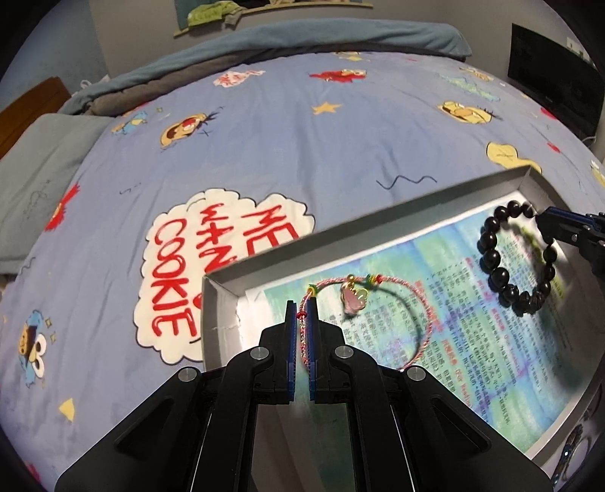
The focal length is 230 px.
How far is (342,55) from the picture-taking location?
559mm

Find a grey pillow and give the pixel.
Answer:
[34, 182]

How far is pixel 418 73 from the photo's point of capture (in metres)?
0.404

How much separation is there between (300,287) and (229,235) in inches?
2.85

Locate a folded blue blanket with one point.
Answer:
(265,42)

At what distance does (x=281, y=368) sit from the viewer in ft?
0.228

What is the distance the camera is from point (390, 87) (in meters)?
0.341

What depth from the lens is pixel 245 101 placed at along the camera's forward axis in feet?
1.178

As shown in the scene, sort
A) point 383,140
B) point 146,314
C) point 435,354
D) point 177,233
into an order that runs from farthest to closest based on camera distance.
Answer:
point 383,140
point 177,233
point 146,314
point 435,354

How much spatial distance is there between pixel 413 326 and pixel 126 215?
0.305 m

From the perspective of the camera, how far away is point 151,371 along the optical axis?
0.120 m

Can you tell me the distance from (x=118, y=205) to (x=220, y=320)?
0.818ft

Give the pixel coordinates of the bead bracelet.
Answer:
[492, 261]

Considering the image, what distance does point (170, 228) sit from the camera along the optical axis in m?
0.190

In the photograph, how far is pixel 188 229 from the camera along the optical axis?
0.605 ft

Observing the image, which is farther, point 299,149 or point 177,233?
point 299,149

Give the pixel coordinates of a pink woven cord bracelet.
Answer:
(425,326)

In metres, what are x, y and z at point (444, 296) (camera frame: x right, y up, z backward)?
(0.091, -0.029, -0.127)

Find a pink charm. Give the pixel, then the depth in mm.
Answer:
(354, 301), 132 mm

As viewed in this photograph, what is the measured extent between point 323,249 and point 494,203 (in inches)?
6.50

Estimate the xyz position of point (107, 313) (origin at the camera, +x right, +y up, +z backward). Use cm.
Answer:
(-17.3, -5.6, -14.7)

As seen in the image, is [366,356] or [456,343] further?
[456,343]

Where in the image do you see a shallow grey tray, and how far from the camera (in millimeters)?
(378, 220), 133 millimeters
